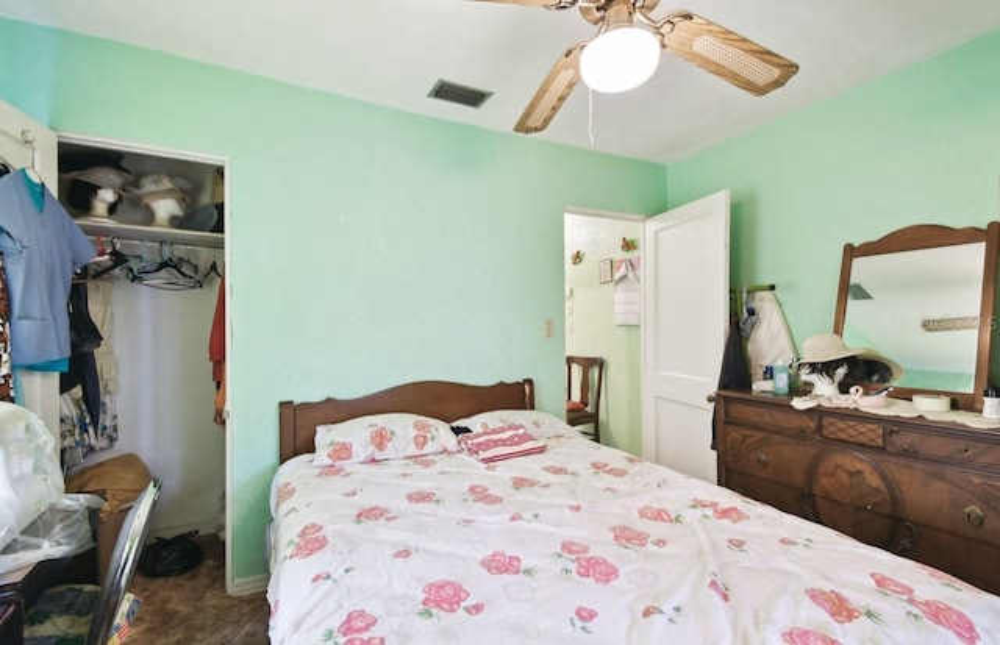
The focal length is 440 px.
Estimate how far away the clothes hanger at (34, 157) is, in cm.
162.6
